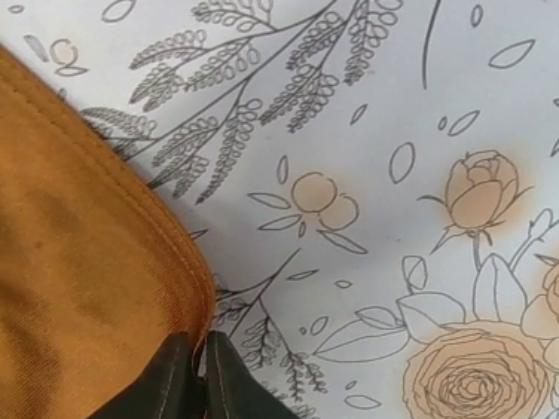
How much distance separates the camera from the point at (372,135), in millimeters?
Estimated at 140 mm.

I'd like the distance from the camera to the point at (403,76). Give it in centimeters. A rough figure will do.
Close to 14 cm.

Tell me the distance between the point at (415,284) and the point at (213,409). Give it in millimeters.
About 79 mm apart.

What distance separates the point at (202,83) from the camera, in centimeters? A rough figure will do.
About 14 cm from the camera.

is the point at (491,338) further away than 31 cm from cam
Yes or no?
No.

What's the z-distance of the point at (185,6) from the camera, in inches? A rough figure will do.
5 in or so.

